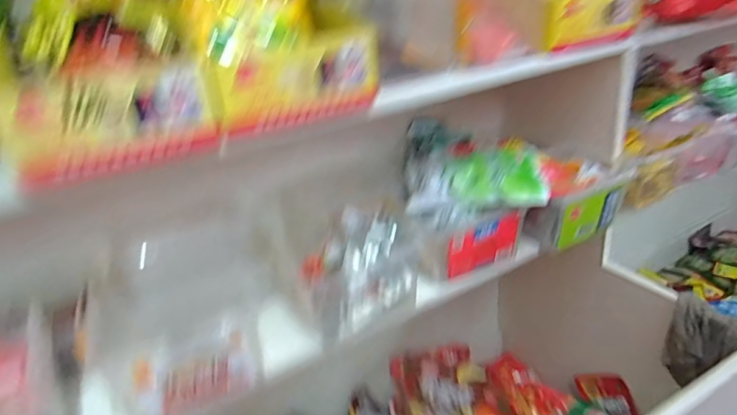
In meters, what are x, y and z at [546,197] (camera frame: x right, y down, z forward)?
(0.273, -0.016, 0.702)

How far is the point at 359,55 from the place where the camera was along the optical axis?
0.51 m

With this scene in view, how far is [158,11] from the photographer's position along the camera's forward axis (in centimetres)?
57.9

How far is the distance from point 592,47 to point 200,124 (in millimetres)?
601

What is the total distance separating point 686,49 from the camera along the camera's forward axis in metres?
1.36

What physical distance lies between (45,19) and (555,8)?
66.9 centimetres

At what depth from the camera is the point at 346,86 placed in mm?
524

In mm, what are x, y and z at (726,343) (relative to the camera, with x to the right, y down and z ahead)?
(590, 224, 756)

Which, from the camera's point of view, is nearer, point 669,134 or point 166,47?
point 166,47

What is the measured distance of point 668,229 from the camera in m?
1.77

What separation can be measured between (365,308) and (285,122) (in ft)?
1.01

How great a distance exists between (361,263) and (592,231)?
1.465 feet

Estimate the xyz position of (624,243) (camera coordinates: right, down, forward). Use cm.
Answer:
(100.8, 14.1, 179.8)

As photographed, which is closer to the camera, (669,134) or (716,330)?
(716,330)

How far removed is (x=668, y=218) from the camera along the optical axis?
1.76 meters

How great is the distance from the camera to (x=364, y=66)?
0.52 m

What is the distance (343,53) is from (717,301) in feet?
5.07

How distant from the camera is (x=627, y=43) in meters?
0.74

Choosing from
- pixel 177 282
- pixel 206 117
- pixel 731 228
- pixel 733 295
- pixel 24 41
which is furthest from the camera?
pixel 731 228

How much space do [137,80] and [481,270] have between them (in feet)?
1.88

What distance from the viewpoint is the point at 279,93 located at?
489 millimetres

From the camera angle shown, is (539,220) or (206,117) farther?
(539,220)

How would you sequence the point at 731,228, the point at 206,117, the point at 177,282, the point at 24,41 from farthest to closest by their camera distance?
1. the point at 731,228
2. the point at 177,282
3. the point at 24,41
4. the point at 206,117
